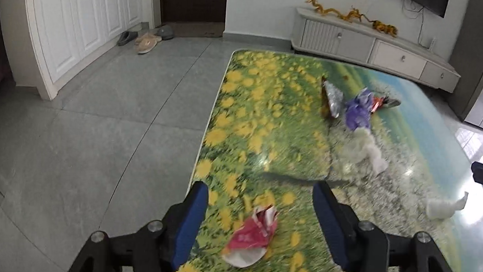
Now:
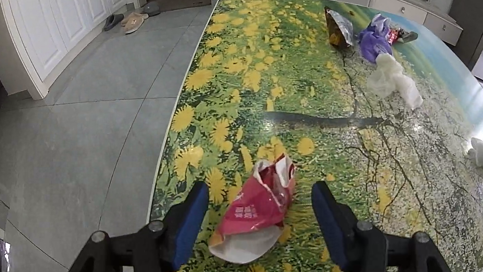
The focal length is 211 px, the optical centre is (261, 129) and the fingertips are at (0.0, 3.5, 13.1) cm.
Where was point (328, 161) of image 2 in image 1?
[301, 210]
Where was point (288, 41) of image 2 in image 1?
[287, 108]
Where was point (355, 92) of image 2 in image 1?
[332, 159]
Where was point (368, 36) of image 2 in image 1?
[352, 109]
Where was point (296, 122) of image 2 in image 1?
[283, 180]
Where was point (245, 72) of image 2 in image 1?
[251, 136]
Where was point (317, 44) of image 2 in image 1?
[309, 113]
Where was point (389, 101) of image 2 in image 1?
[359, 166]
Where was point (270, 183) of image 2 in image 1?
[262, 221]
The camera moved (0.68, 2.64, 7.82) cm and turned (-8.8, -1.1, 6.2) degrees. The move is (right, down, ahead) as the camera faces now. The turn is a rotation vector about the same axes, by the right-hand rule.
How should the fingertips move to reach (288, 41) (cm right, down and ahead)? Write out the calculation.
In image 1: (287, 108)
Lens distortion: too large to triangulate
Estimated depth ≈ 27.3 cm
Right of the camera ≈ 3.9 cm
Down from the camera ≈ -12.2 cm
Offset = (right, down, depth) - fingertips = (3.9, -12.2, 27.3) - (0.0, 3.5, 13.1) = (3.9, -15.7, 14.2) cm
Between the fingers? no
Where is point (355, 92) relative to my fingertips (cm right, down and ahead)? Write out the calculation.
In image 1: (332, 159)
Lens distortion: too large to triangulate
Estimated depth ≈ 20.9 cm
Right of the camera ≈ 10.2 cm
Down from the camera ≈ -4.0 cm
Offset = (right, down, depth) - fingertips = (10.2, -4.0, 20.9) - (0.0, 3.5, 13.1) = (10.2, -7.5, 7.8) cm
Between the fingers? no
